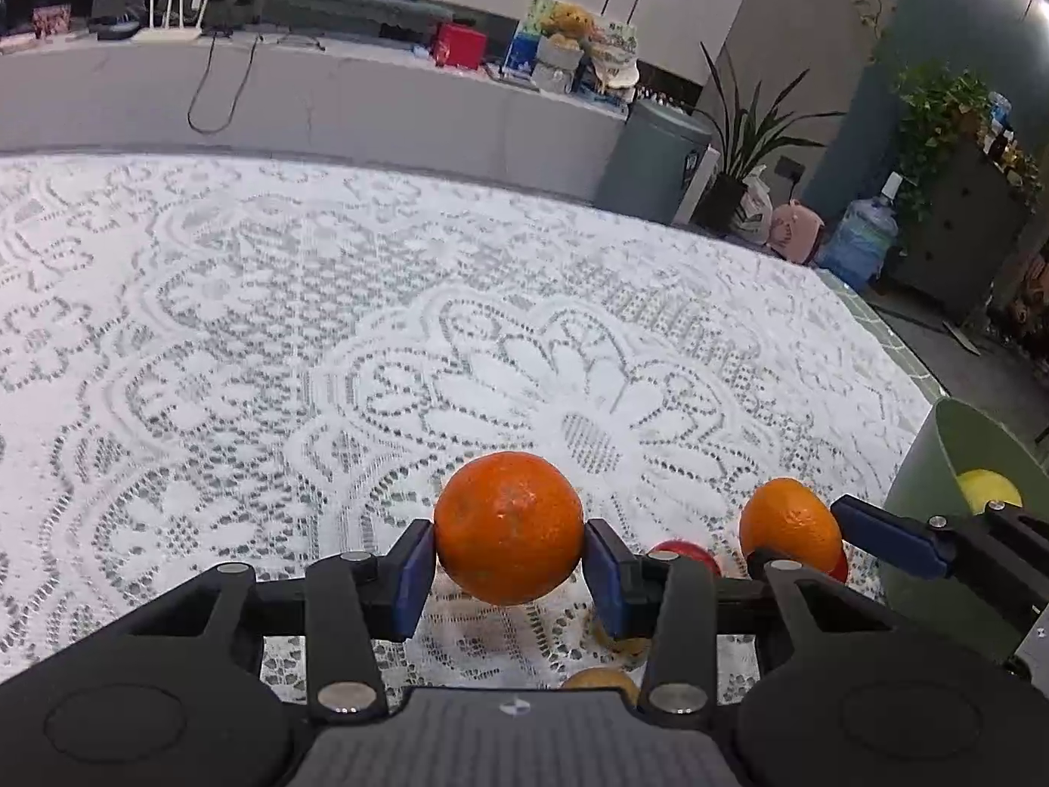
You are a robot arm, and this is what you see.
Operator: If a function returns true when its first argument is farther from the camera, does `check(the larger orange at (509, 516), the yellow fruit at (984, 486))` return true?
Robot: no
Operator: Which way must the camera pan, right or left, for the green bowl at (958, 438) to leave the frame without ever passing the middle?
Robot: left
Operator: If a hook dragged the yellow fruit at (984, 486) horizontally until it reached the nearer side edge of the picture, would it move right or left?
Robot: right
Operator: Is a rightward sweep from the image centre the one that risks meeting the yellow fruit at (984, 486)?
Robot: yes
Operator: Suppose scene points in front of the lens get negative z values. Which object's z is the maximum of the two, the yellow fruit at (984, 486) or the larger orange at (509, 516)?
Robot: the larger orange
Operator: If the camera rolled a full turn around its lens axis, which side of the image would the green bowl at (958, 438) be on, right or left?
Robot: right
